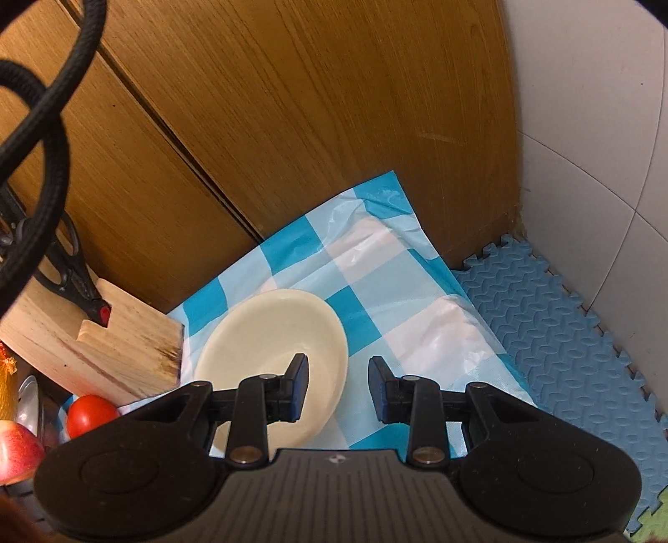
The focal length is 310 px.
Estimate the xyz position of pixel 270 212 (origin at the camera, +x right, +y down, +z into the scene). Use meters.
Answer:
(-0.067, -0.079, 0.302)

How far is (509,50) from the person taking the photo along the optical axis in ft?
0.818

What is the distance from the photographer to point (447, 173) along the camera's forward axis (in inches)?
13.93

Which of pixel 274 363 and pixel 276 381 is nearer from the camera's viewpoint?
pixel 276 381

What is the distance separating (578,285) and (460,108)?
1.176 feet

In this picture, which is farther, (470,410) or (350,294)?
(350,294)

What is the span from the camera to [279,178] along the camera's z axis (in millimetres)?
280

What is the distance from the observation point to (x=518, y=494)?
0.131 feet

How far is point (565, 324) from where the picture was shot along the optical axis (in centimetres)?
41.6

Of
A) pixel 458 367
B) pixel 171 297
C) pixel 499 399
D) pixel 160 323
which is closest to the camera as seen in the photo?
pixel 499 399

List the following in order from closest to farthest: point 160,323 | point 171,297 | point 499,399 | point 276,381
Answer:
point 499,399 < point 276,381 < point 160,323 < point 171,297

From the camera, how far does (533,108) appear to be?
296 mm

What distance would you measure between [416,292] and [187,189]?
0.726 feet

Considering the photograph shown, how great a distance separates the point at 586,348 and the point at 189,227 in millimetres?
581

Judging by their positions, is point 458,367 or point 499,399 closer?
point 499,399

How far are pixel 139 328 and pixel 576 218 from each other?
22.18 inches

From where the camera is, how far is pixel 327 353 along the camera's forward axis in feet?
0.620

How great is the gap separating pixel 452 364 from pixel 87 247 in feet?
1.123

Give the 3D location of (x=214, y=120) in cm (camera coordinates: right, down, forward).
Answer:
(-10.2, -14.1, 21.7)

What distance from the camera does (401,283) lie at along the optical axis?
0.239 m

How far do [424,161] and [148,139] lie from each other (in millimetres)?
289

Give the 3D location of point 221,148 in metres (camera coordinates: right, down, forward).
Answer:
(-0.100, -0.123, 0.238)

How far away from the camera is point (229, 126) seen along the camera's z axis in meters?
0.227
